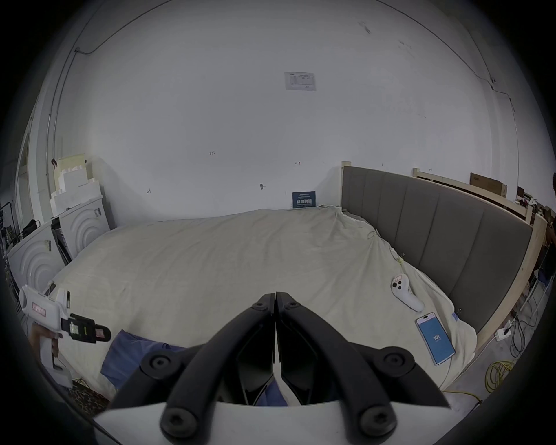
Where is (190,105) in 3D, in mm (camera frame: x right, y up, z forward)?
(-650, 867, 898)

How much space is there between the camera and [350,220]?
0.823m

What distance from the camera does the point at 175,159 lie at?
1.039 meters

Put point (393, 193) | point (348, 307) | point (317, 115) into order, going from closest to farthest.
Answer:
point (348, 307)
point (393, 193)
point (317, 115)

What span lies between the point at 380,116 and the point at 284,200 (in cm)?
108.5

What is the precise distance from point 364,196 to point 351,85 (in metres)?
0.944

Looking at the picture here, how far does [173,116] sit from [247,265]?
4.028 feet

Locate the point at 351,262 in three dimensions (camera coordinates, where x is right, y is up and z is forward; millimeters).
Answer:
(254, -138, 528)

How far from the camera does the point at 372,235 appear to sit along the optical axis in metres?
0.649

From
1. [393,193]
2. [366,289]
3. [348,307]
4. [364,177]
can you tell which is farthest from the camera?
[364,177]

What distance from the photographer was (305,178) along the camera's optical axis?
1.168 meters

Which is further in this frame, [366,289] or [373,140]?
[373,140]

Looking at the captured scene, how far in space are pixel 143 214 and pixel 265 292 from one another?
1.407m

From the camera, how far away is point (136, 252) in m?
0.653

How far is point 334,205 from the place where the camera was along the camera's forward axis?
49.36 inches

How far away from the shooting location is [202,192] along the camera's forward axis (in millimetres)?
1148

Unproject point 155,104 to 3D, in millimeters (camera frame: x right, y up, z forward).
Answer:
(-988, 952, 840)

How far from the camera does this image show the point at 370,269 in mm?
476

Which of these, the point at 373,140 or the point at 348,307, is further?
the point at 373,140

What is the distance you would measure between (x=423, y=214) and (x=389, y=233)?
0.686ft

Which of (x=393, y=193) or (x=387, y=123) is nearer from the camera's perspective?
(x=393, y=193)

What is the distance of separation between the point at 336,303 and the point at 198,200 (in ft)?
3.814

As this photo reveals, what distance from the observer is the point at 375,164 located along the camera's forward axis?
1148mm
